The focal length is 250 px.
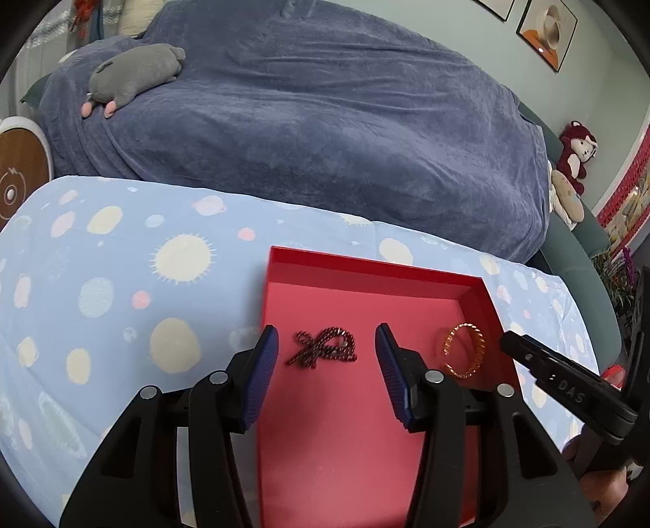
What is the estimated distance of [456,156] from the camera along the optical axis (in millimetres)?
832

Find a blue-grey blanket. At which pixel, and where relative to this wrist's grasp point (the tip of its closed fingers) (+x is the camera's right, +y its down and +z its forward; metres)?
(325, 122), offset (0.000, -0.454, 0.526)

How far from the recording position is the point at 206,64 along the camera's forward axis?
0.73 meters

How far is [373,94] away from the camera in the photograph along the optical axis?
0.81m

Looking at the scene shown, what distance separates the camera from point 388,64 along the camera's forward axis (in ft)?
2.60

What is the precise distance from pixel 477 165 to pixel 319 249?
0.94 metres

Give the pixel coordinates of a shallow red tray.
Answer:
(366,268)

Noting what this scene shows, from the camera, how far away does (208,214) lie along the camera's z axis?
0.27 m

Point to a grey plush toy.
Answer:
[134,77]

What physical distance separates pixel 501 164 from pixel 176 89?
4.651ft

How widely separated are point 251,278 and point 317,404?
0.13m

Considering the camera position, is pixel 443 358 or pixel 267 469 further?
pixel 443 358

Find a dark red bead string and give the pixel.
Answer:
[325,349]

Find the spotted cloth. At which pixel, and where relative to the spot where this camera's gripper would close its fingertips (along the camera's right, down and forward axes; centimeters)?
[122,284], offset (-19.5, -1.5, 5.1)

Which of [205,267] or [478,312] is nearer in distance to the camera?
[205,267]

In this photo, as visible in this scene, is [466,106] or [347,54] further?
[466,106]

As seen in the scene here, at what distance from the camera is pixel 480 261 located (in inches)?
14.40

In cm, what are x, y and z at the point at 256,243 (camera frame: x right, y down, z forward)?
(-7.4, -2.3, 26.1)

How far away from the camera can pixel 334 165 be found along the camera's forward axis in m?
0.66

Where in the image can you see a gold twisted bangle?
[463,351]

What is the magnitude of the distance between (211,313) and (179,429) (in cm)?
10.4

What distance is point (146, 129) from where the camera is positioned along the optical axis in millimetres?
521

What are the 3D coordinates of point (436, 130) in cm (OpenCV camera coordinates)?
(46.5, -56.2, 87.1)
